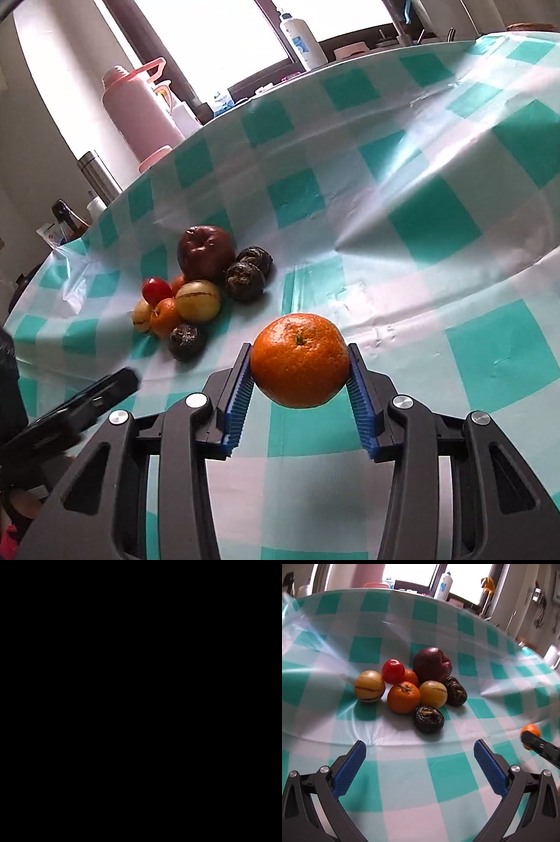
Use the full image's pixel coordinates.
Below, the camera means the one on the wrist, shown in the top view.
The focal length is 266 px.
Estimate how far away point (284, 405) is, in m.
0.105
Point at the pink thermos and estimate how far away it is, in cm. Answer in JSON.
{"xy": [138, 110], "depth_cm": 42.8}
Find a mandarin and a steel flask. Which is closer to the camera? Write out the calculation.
Mandarin: pixel (300, 359), depth ≈ 9.9 cm
Steel flask: pixel (97, 177), depth ≈ 50.4 cm
Compare the depths: 9.9 < 50.4
Closer to the camera: mandarin
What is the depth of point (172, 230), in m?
0.327
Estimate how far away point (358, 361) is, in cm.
10.5
